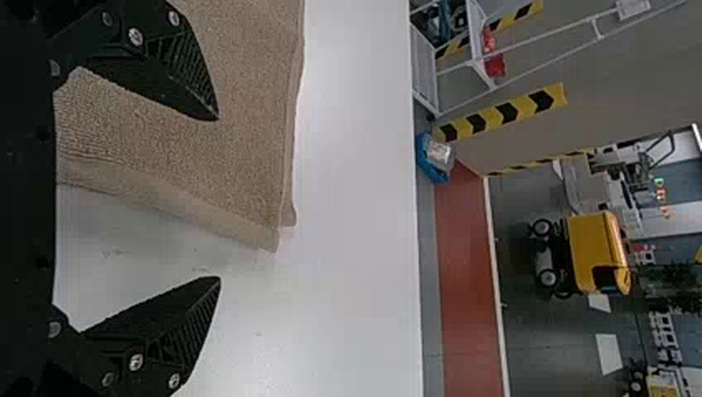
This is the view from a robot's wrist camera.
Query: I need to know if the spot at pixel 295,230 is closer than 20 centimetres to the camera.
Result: No.
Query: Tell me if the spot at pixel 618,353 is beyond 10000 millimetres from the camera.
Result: No.
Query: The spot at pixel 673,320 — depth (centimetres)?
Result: Its depth is about 1033.9 centimetres.
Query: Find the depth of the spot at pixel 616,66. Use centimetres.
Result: Roughly 177.8 centimetres from the viewpoint.
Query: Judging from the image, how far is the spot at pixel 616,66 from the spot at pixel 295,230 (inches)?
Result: Looks like 83.1 inches.
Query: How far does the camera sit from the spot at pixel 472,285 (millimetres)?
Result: I'd say 2466 millimetres.
